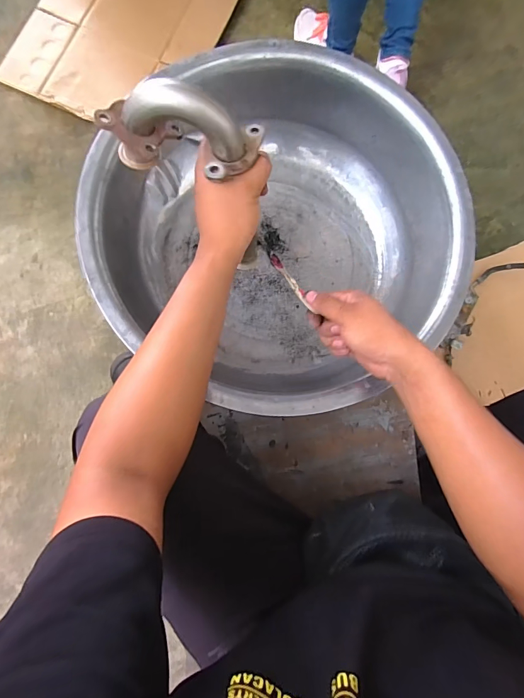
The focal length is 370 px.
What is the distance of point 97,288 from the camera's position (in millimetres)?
436

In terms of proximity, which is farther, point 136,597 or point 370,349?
point 370,349

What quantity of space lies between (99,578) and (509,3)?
1.762 m

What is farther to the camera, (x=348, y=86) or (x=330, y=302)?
(x=348, y=86)

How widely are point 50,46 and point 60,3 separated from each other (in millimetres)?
141

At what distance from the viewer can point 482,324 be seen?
3.329 feet

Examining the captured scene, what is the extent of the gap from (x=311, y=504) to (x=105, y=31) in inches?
53.74

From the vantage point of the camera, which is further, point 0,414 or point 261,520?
point 0,414

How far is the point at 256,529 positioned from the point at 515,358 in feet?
3.135

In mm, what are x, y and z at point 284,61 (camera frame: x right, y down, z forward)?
(31, -402, 511)

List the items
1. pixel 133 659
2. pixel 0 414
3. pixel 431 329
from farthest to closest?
pixel 0 414
pixel 431 329
pixel 133 659

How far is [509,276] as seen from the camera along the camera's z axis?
1030 millimetres

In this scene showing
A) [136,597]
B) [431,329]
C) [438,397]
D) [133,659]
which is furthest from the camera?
[431,329]

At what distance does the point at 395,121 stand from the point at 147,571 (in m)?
0.619

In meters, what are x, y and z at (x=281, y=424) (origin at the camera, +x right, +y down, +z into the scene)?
(0.032, 0.120, 0.584)

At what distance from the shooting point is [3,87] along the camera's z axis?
978 millimetres

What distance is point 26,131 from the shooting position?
3.189 ft

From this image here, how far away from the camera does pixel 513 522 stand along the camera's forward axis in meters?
0.301

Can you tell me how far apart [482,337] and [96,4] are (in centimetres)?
144.2

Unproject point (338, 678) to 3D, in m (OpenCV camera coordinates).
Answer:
(0.045, 0.193, 0.214)

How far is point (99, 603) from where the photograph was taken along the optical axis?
0.675 ft

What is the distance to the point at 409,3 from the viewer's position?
2.640 ft

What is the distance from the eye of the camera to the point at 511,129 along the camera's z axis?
3.671ft
